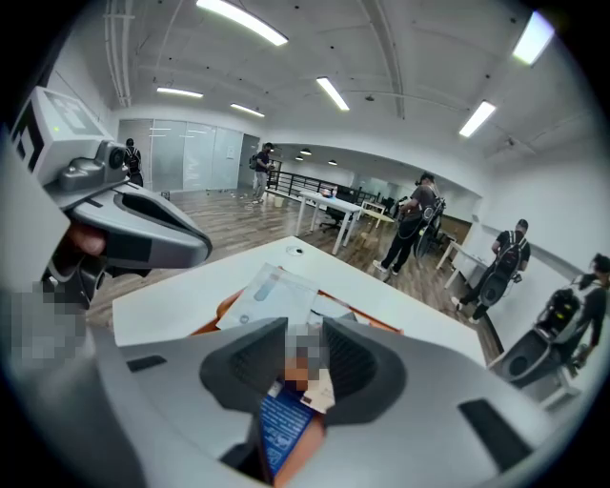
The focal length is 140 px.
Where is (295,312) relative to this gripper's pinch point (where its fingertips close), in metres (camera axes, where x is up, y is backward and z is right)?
(-0.030, -0.069, -0.007)

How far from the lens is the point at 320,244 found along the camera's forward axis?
2.33 metres

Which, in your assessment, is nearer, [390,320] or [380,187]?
[390,320]

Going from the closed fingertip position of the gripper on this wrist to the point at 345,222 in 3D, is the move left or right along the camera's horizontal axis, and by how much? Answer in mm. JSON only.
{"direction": "right", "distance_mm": 530}

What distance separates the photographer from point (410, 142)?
109.38 inches

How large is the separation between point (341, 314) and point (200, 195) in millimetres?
4990

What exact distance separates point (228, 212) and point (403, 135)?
480.8 centimetres

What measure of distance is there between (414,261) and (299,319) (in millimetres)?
3370

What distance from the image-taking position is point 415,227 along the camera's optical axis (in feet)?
5.12

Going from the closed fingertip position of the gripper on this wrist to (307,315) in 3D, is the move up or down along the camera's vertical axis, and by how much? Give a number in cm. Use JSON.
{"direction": "down", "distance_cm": 3.4}

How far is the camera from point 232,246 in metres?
1.80

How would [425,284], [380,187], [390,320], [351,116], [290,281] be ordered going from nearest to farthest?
[290,281], [390,320], [425,284], [351,116], [380,187]

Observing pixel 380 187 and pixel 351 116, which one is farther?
pixel 380 187

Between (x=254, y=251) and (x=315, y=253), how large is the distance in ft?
0.67

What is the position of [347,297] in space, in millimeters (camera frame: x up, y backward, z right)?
(-128, -346, 103)

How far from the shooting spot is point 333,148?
404.6 centimetres

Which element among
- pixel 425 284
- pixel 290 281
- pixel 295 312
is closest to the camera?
pixel 295 312

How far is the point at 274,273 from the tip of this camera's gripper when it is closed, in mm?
126

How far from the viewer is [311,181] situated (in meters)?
5.22

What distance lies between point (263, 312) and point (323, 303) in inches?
3.25

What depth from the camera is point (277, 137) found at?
15.840ft

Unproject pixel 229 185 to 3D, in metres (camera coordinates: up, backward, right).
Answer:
(2.397, -4.919, -2.989)

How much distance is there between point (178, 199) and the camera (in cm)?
299.8

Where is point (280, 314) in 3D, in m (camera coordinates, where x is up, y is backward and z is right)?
(-0.083, -0.169, -0.032)

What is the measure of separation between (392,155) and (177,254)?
4683mm

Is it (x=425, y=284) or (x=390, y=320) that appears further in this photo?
(x=425, y=284)

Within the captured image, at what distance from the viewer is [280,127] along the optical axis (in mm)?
4558
